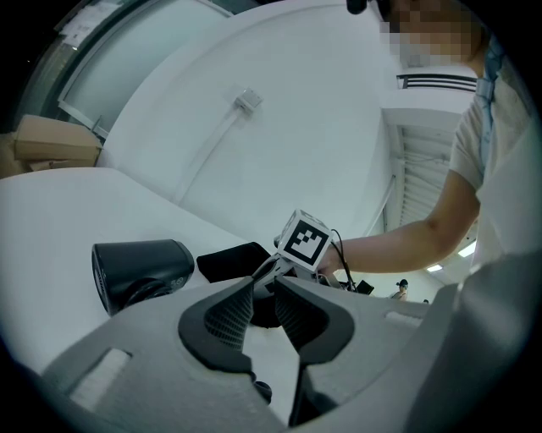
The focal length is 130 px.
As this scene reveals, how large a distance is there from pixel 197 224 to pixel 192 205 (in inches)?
4.58

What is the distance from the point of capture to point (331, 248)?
219 millimetres

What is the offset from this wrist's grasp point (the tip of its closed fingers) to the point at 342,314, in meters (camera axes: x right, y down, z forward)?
(0.029, -0.004, -0.060)

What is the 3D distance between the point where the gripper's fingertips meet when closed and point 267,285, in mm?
112

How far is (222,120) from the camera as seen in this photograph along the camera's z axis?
0.412 m

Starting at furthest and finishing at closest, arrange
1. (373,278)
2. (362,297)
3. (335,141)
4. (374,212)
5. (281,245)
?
1. (373,278)
2. (374,212)
3. (335,141)
4. (281,245)
5. (362,297)

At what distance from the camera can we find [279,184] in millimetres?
626

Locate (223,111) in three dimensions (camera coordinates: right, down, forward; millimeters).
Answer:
(-176, -405, 398)

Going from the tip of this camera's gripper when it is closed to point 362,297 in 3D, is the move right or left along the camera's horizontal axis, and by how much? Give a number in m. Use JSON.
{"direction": "right", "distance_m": 0.050}

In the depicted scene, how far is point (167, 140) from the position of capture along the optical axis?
0.351 meters

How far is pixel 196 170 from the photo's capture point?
0.441m

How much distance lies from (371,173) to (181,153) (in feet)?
5.014

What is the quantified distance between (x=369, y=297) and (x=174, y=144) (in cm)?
59.8

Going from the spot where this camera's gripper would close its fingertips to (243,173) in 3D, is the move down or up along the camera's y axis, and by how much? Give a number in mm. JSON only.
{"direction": "up", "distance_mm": 233}

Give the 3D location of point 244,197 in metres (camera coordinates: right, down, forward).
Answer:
(-0.110, -0.082, 0.568)

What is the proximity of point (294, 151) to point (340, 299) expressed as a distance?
655 mm

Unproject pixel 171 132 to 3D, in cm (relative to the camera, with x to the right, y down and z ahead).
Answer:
(-35.0, -30.1, 34.6)

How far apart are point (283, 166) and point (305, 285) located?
591 mm

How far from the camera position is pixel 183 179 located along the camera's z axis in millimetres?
429

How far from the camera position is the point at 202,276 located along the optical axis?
0.223 m

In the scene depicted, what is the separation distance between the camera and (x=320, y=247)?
7.06 inches

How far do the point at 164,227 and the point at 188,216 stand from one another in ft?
0.490

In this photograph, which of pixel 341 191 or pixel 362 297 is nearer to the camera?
pixel 362 297

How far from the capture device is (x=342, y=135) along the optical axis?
2.305ft

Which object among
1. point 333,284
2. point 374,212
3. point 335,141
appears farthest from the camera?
point 374,212

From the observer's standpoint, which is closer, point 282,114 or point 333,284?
point 333,284

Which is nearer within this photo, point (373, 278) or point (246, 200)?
point (246, 200)
